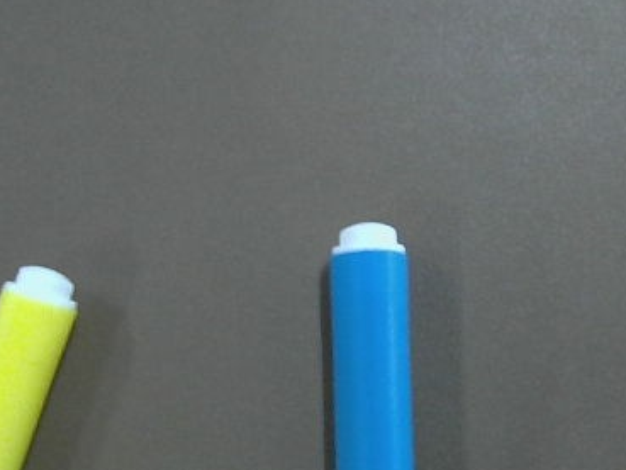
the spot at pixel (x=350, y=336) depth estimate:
6.0 in
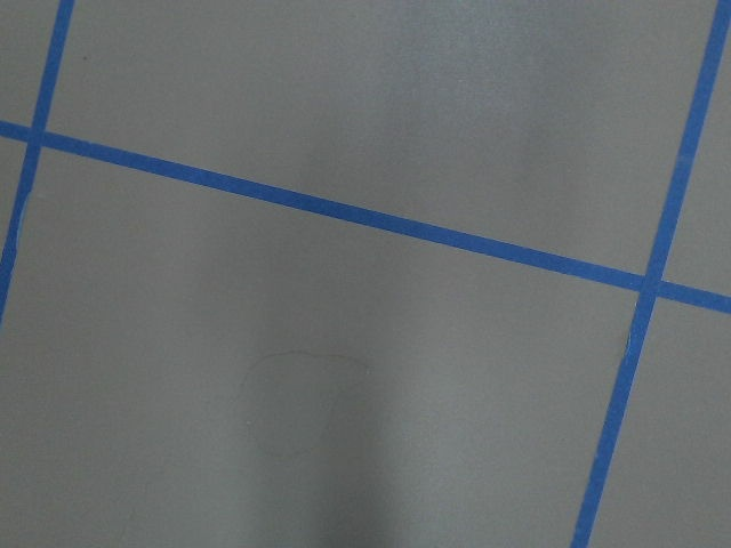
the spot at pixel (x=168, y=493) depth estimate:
13.7 in
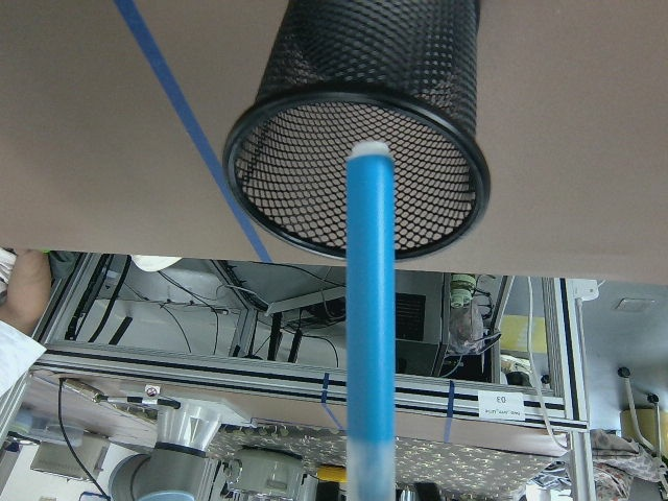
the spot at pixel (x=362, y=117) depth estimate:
8.8 in
